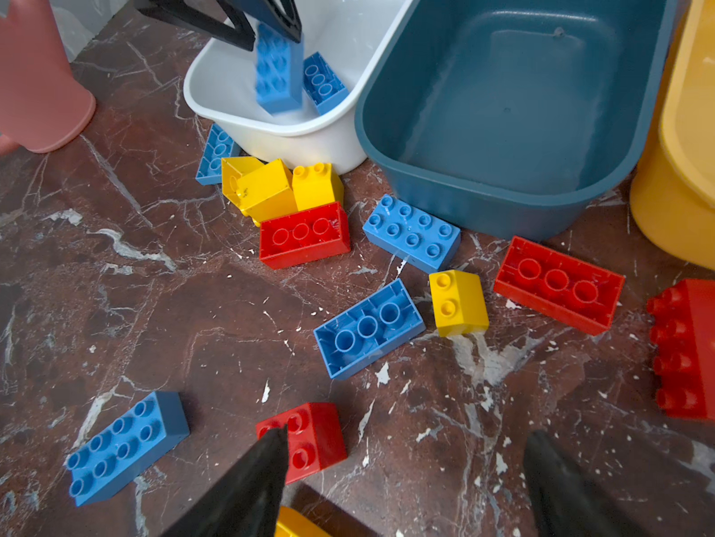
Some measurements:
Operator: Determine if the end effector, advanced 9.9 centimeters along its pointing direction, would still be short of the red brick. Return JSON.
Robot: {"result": false}
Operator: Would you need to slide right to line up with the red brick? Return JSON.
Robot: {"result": false}
